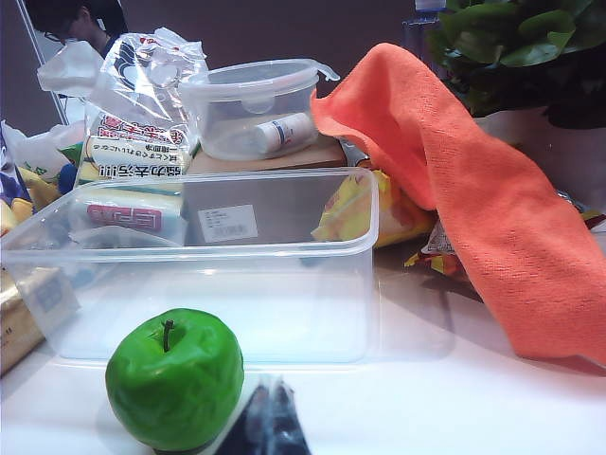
<question>Which one is more in the foreground, the apple at (174, 379) or the point at (586, 164)?</question>
<answer>The apple at (174, 379) is nearer the lens.</answer>
<question>Give the depth of the point at (167, 72) relative to the camera. A rough figure will do.</question>
<answer>Its depth is about 56 cm.</answer>
<question>which is nearer, the point at (231, 256) or the orange cloth at (454, 180)</question>
<answer>It looks like the point at (231, 256) is nearer.</answer>
<question>From where this photo was taken, how far away is the point at (585, 19)? A rough figure will do.</question>
<answer>Depth: 28 cm.</answer>
<question>How much distance lies between the orange cloth at (454, 180) and the apple at (174, 379), point to point? A rough figure will do.</question>
<answer>That's roughly 22 cm.</answer>
<question>Estimate the real-world distance between the point at (101, 369) and the point at (586, 164). A rough figure will do.</question>
<answer>Estimated: 45 cm.</answer>
<question>Estimate the true distance between the point at (585, 19) and the point at (412, 309). A rough figure will do.</question>
<answer>Roughly 24 cm in a straight line.</answer>
